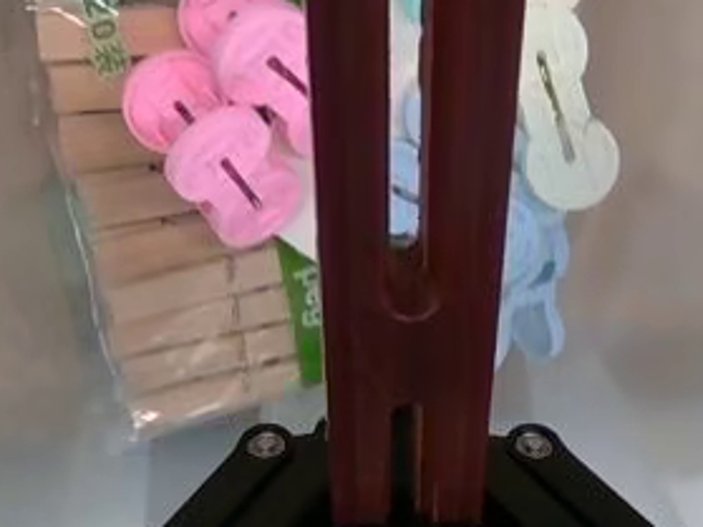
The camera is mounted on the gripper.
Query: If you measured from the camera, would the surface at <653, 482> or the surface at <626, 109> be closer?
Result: surface at <626, 109>
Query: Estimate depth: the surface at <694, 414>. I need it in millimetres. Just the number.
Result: 408
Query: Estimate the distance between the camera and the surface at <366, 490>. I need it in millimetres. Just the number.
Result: 131
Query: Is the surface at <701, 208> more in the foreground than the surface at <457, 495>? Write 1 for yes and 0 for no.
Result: 0
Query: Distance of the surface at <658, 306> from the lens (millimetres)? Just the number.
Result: 384
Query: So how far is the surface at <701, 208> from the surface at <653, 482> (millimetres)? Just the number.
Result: 122
